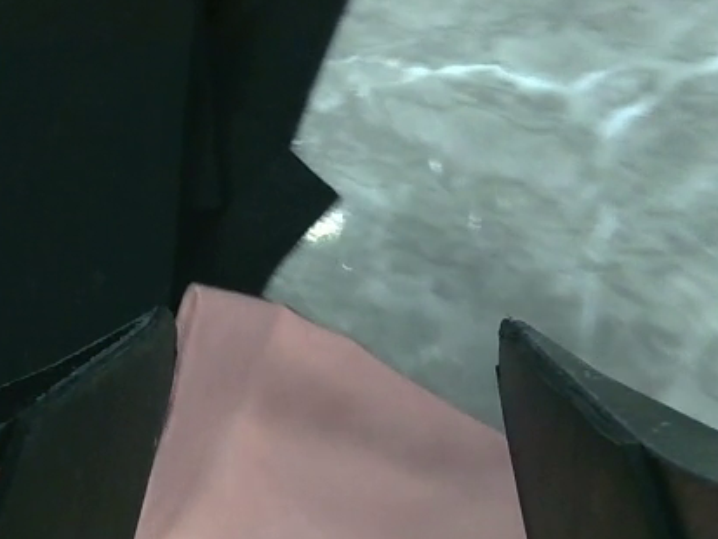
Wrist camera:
10 cm — is point (119, 299) closer than that to the camera?
Options: No | Yes
No
Estimate depth: point (600, 334).
Options: 87.8 cm | 10.2 cm | 21.0 cm | 42.9 cm
21.0 cm
What's the depth of point (206, 207) in this frame?
Options: 10.1 cm | 18.6 cm | 5.5 cm | 3.0 cm
18.6 cm
